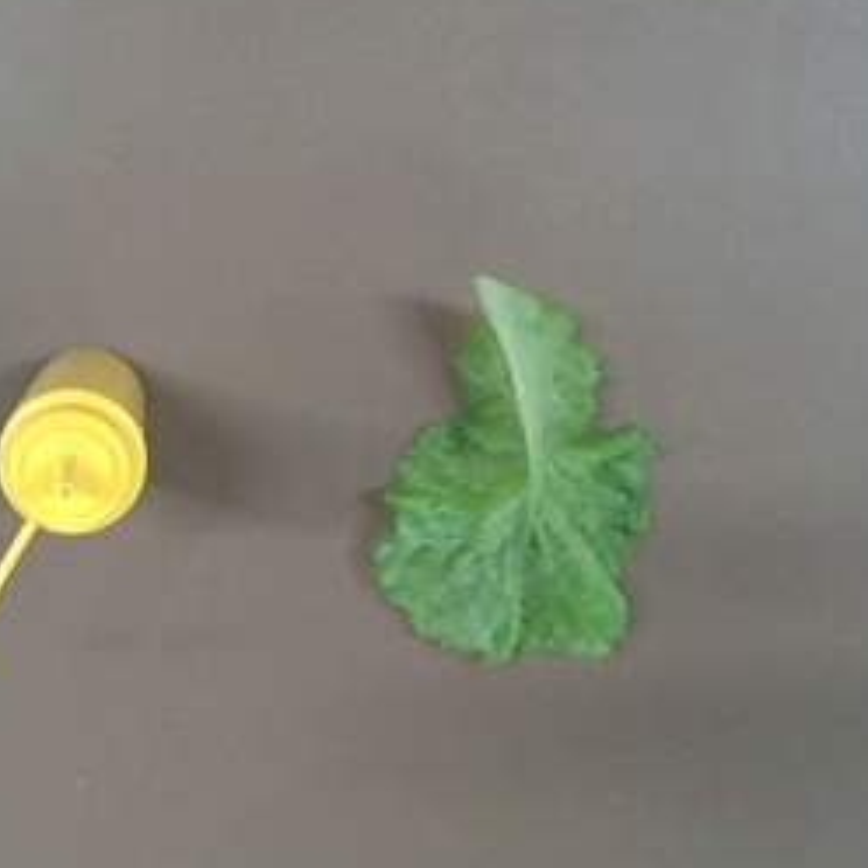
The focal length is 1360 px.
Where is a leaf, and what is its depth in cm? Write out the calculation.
Location: (519, 498)
Edges: (488, 654), (555, 307)
Apparent size = sqrt((555 - 488)^2 + (654 - 307)^2) = 353 px
Physical size ≈ 15.1 cm
Depth = focal length * physical size / apparent size = 1360 * 15.1 / 353 = 58.2 cm
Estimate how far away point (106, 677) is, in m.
0.59
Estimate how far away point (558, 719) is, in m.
0.60
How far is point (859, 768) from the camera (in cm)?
61.1
